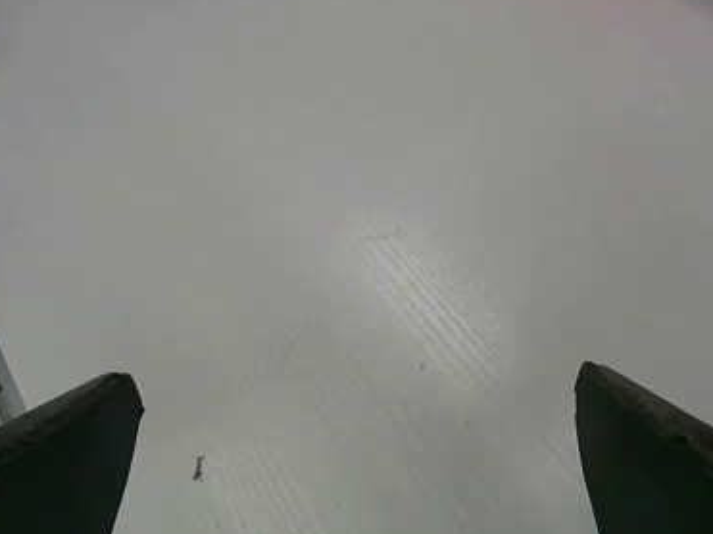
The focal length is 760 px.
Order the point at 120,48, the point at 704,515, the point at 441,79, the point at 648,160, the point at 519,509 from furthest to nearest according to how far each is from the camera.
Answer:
the point at 120,48
the point at 441,79
the point at 648,160
the point at 519,509
the point at 704,515

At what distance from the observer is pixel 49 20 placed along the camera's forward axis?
1.871 ft

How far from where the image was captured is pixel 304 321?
40.0 centimetres

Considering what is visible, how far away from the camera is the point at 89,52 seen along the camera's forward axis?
54.2 centimetres

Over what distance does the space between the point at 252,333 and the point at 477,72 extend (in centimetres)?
19.4

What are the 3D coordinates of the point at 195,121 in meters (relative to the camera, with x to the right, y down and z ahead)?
(-0.101, -0.091, 0.484)

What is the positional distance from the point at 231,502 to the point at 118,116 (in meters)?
0.271

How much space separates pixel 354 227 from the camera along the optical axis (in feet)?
1.361

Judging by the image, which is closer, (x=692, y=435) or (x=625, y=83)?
(x=692, y=435)

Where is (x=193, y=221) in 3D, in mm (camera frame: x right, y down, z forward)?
(-96, -26, 450)

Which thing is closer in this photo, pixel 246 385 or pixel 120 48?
pixel 246 385

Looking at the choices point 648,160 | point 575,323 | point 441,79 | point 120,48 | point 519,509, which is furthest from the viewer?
point 120,48

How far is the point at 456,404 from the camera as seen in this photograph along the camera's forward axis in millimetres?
357

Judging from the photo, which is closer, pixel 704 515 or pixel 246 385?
pixel 704 515

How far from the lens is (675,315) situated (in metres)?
0.343

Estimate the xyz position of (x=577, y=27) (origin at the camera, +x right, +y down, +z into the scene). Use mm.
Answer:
(125, -135, 426)

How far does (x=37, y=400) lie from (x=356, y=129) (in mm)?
238

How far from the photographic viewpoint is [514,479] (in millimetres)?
335

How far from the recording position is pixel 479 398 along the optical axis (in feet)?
1.164

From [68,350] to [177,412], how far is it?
8.6cm

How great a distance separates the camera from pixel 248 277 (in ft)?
1.385

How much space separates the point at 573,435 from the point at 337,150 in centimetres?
20.7

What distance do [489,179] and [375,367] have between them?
11.7 centimetres
